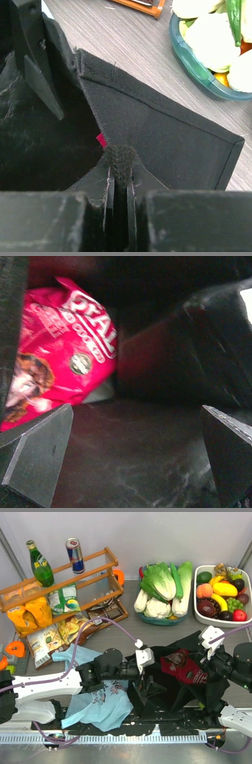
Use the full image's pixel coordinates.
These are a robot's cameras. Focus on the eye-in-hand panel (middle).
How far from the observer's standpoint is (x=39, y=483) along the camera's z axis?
0.10 meters

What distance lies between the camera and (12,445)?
84mm

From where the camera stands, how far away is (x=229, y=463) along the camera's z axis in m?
0.10

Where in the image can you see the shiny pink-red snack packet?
(59, 356)

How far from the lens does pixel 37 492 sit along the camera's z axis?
0.10m

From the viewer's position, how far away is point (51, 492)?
0.385ft

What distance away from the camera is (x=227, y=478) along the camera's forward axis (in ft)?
0.34

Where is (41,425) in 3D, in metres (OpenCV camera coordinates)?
(-0.039, 0.020, 0.107)

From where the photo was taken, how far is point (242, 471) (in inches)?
3.42

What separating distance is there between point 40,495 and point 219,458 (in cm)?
8.8

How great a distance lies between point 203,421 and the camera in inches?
5.56

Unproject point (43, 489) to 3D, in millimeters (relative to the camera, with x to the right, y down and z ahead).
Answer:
(-38, 50, 108)
